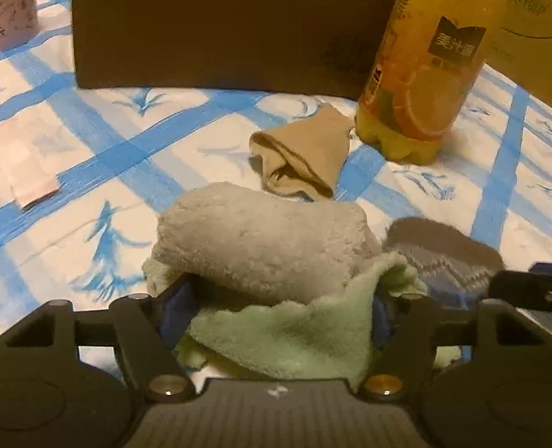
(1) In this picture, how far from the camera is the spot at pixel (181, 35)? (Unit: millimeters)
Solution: I'd estimate 251 mm.
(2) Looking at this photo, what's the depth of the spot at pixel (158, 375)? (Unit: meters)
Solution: Close to 0.064 m.
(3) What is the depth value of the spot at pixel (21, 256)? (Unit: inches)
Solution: Depth: 6.5 in.
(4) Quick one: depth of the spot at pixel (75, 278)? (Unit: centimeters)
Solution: Around 16.8 cm.
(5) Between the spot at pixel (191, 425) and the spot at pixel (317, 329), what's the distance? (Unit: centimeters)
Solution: That's roughly 6.0 cm.
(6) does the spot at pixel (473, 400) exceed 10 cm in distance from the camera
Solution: No.
